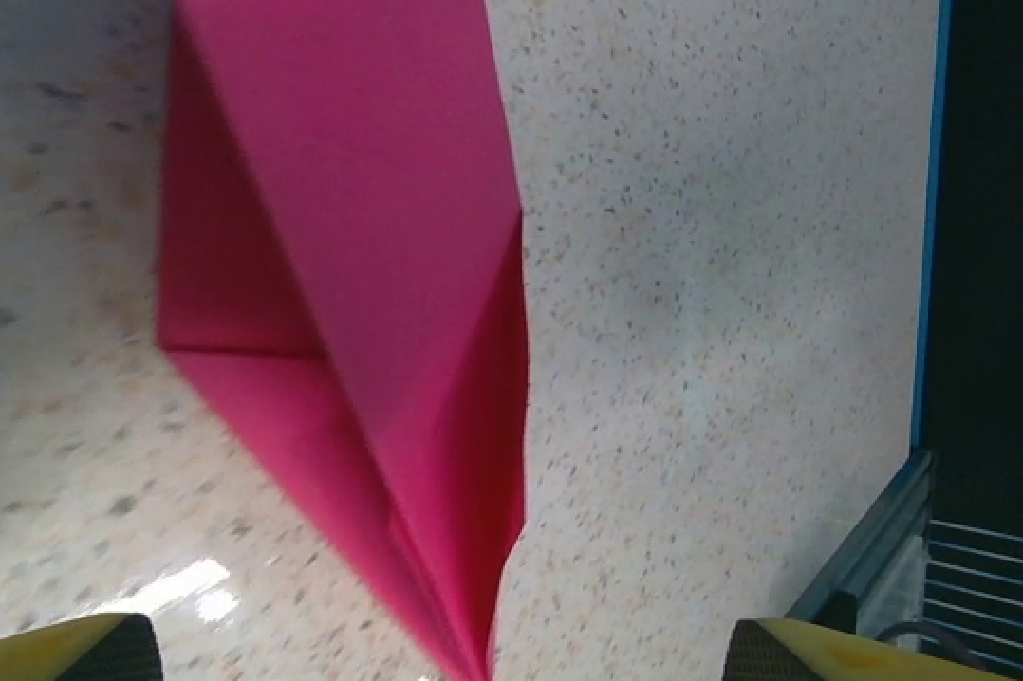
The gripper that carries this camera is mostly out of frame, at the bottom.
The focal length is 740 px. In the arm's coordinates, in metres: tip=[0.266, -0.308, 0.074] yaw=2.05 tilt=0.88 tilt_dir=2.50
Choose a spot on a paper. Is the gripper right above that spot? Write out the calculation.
Paper: pixel (340, 298)
Spot straight below the gripper: (194, 537)
Error right in the picture ≈ 0.008 m
Error up in the picture ≈ 0.044 m
Picture right, in the arm's axes = (cos(yaw), sin(yaw)) = (cos(2.05), sin(2.05)) = (-0.461, 0.887)
Picture up, in the arm's axes = (-sin(yaw), cos(yaw)) = (-0.887, -0.461)
Move = error right × picture right + error up × picture up = 0.008 × (-0.461, 0.887) + 0.044 × (-0.887, -0.461) = (-0.043, -0.013) m
New position = tip + move = (0.266, -0.308) + (-0.043, -0.013) = (0.223, -0.321) m
Length of the move = √((-0.043)² + (-0.013)²) = 0.045 m
Lined up (within 0.02 m)? 0.045 ≥ 0.02, so no
